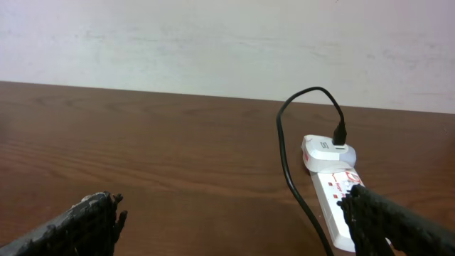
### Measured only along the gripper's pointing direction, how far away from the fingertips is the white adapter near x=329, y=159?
199mm.

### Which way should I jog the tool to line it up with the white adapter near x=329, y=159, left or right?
Right.

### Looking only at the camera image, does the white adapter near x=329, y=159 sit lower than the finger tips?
No.

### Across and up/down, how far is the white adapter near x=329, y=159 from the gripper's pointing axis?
Right 142mm / down 102mm.

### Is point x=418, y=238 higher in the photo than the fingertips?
No.

